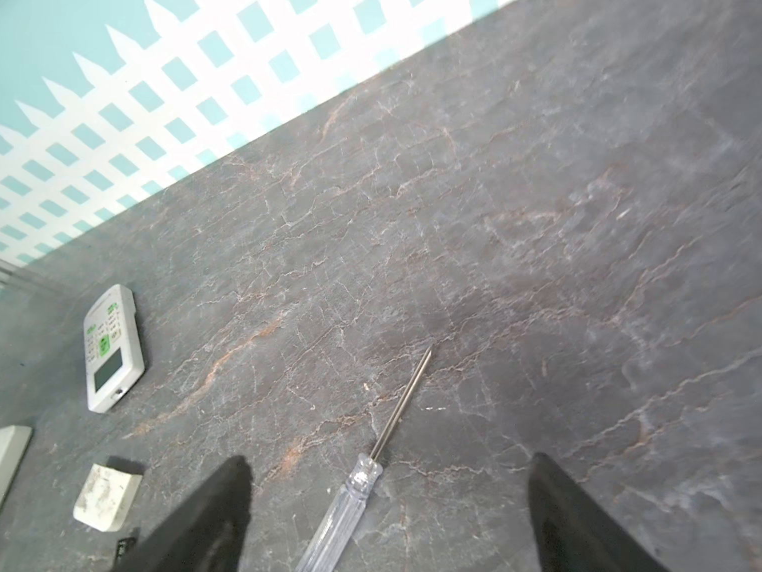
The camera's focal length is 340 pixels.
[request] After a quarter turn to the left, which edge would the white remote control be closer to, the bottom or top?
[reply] bottom
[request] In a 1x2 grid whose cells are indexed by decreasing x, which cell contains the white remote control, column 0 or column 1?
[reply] column 1
